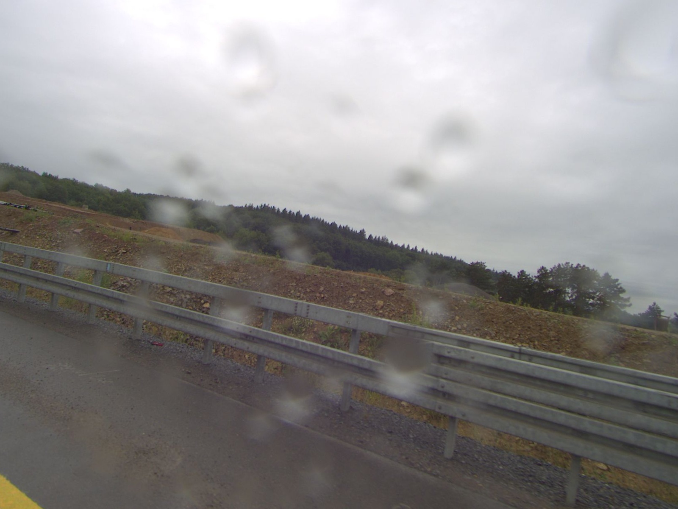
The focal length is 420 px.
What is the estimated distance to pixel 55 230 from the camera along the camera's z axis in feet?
72.1

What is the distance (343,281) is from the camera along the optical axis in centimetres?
1373

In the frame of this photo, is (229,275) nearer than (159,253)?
Yes

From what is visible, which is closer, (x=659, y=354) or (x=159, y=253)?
(x=659, y=354)

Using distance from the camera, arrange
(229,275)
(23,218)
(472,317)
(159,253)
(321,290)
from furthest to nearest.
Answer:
(23,218), (159,253), (229,275), (321,290), (472,317)

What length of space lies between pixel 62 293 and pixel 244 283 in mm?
7274

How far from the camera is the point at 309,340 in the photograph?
1146 cm

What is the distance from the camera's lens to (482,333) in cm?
1093

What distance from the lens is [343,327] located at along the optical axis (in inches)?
189

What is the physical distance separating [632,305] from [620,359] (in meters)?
86.0

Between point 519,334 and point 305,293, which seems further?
point 305,293

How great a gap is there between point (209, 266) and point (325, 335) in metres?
6.79

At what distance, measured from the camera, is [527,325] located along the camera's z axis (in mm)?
11090

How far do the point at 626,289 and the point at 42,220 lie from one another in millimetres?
91731

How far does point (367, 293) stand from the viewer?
42.4 ft

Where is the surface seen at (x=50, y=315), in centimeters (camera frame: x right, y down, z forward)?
(-543, 110, 760)

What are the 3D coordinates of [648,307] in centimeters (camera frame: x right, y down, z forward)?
(5648, 934, 7887)

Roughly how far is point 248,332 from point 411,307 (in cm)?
479

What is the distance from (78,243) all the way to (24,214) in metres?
9.10

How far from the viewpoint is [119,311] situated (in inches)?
252

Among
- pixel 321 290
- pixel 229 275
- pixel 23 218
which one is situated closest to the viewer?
pixel 321 290

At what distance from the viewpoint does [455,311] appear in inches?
468

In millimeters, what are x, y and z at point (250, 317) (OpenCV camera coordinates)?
(-2700, 1827, 12535)
